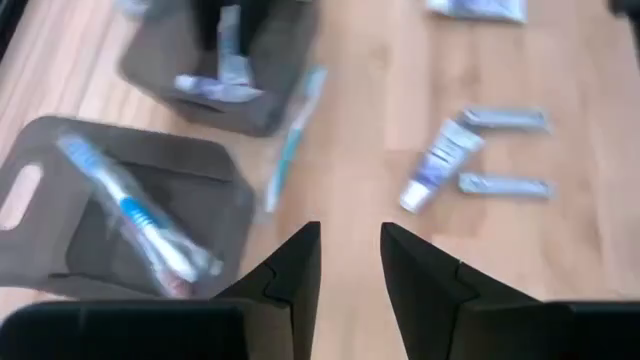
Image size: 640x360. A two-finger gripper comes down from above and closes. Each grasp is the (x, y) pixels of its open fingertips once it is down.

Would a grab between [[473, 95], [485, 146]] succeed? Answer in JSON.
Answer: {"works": true}

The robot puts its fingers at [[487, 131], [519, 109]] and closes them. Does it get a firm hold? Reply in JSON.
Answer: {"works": false, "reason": "slips"}

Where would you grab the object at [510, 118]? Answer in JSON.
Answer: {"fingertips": [[500, 101], [506, 139]]}

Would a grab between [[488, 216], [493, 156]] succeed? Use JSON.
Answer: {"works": true}

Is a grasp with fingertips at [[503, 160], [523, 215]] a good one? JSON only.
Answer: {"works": true}

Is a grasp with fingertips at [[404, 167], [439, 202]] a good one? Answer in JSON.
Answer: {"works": true}

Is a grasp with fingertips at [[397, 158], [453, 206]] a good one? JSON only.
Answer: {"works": true}

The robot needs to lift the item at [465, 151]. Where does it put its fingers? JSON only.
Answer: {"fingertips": [[414, 150], [452, 193]]}

